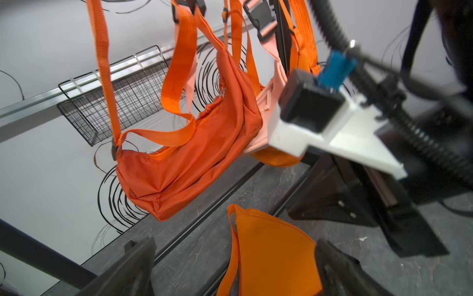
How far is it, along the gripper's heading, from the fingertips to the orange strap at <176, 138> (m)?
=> 0.183 meters
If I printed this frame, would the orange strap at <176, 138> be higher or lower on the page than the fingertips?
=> higher
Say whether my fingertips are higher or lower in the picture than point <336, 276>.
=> higher
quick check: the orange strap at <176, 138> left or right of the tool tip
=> left
